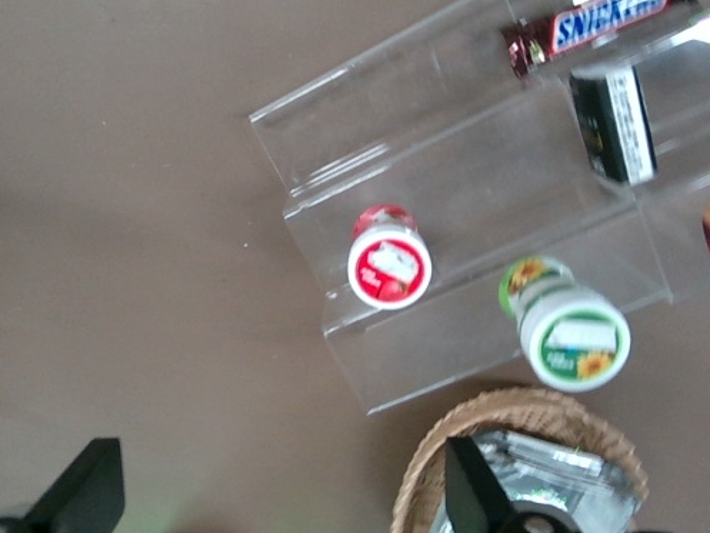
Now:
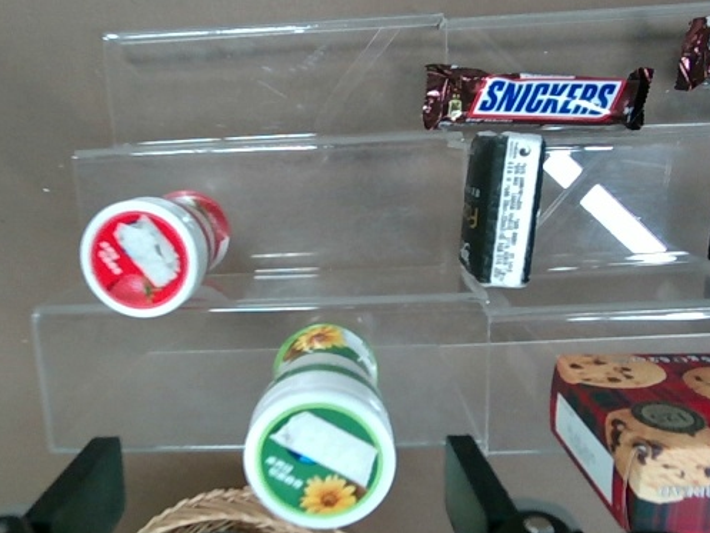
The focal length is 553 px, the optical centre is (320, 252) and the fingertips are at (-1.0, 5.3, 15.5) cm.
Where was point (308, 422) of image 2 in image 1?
[565, 326]
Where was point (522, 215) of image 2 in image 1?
[636, 125]
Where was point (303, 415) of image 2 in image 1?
[560, 323]
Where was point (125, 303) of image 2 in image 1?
[390, 302]
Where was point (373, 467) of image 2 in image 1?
[616, 336]
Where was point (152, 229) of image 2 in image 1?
[391, 248]
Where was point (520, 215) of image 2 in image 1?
[635, 126]
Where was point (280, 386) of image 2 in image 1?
[533, 312]
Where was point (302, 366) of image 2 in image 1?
[536, 294]
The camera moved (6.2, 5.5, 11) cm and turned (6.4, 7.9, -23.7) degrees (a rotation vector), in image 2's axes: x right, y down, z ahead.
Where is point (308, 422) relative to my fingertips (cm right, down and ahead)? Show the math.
In image 1: (565, 326)
Lens distortion: small
Without the rotation = (565, 326) rotated by (-6.4, -7.9, 23.7) degrees = (425, 460)
Parallax in x = 425 - 308 = 117 px
Pixels from centre = 425 - 320 = 105 px
Depth = (focal length · move right - pixels from centre · move ahead) / parallax = (553 · 6.2 - 105 · 11) / 117 = (3428.6 - 1155) / 117 = 2273.6 / 117 = 19.4 cm
Right of the camera = (x - centre x) · depth / focal length = (308 - 320) · 19.4 / 553 = -0.4 cm
Down from the camera = (y - centre y) · depth / focal length = (422 - 252) · 19.4 / 553 = 6.0 cm
Offset = (right, down, depth) - fingertips = (-0.4, 6.0, 19.4) - (-1.0, 5.3, 15.5) = (0.6, 0.7, 3.9) cm
Between the fingers? no
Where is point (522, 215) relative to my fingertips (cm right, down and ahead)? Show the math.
In image 1: (636, 125)
Lens distortion: small
Without the rotation = (636, 125) rotated by (-6.4, -7.9, 23.7) degrees = (552, 305)
Parallax in y = 305 - 215 = 90 px
Pixels from centre = 305 - 252 = 53 px
Depth = (focal length · move down - pixels from centre · move ahead) / parallax = (553 · 5.5 - 53 · 11) / 90 = (3041.5 - 583) / 90 = 2458.5 / 90 = 27.3 cm
Right of the camera = (x - centre x) · depth / focal length = (522 - 320) · 27.3 / 553 = 10.0 cm
Down from the camera = (y - centre y) · depth / focal length = (215 - 252) · 27.3 / 553 = -1.8 cm
Offset = (right, down, depth) - fingertips = (10.0, -1.8, 27.3) - (-1.0, 5.3, 15.5) = (11.0, -7.1, 11.8) cm
Between the fingers? no
